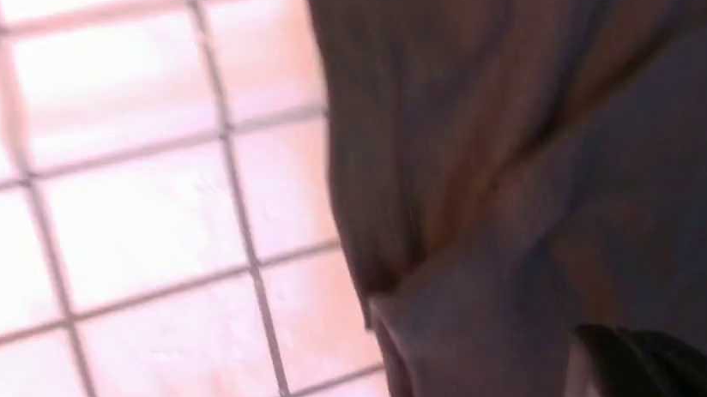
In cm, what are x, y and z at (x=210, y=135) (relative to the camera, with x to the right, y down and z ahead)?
(-3.8, -1.7, 20.5)

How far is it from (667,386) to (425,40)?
133 millimetres

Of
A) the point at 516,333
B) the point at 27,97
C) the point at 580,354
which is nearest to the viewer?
the point at 580,354

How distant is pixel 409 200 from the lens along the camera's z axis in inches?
8.59

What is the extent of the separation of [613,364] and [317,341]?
12.6 cm

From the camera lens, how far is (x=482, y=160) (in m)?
0.222

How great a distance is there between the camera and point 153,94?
0.654 ft

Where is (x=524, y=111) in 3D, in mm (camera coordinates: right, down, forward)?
(49, -25, 223)

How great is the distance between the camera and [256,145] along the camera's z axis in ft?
0.683

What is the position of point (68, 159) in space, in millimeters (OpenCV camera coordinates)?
(-72, -10, 196)

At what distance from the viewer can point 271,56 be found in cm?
20.6

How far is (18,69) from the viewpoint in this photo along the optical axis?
0.622 ft

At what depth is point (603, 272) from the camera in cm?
24.2

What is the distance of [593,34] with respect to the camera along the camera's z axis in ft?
0.745

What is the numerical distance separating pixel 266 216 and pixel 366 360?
5.2cm

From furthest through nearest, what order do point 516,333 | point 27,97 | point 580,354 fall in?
point 516,333 → point 27,97 → point 580,354

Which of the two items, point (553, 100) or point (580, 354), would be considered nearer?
point (580, 354)

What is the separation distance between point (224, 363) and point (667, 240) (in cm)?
14.2

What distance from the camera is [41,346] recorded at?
20.0 cm

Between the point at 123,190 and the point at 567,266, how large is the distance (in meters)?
0.132

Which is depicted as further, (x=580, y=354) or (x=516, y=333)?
(x=516, y=333)

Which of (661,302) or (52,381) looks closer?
(52,381)

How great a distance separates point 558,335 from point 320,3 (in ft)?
0.406
